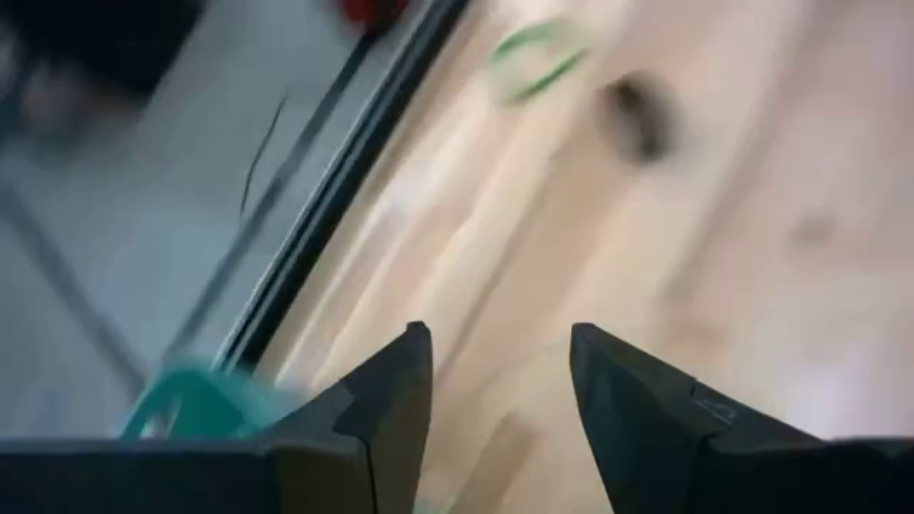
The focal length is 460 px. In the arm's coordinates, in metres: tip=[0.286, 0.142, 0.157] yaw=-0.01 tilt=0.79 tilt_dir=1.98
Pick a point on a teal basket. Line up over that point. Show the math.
Teal basket: pixel (202, 401)
Where the gripper would land: (596, 393)
Gap right in the image ~ -0.247 m
Gap up in the image ~ 0.000 m
Image right, in the arm's axes = (cos(yaw), sin(yaw)) = (cos(-0.01), sin(-0.01)) = (1.000, -0.010)
Image up, in the arm's axes = (-sin(yaw), cos(yaw)) = (0.010, 1.000)
Move = gap right * image right + gap up * image up = -0.247 * (1.000, -0.010) + 0.000 * (0.010, 1.000) = (-0.247, 0.002) m
Goal = tip + move = (0.286, 0.142) + (-0.247, 0.002) = (0.039, 0.144) m
Length of the move = sqrt((-0.247)**2 + 0.002**2) = 0.247 m
Lined up before the move (within 0.02 m)? 0.247 >= 0.02, so no
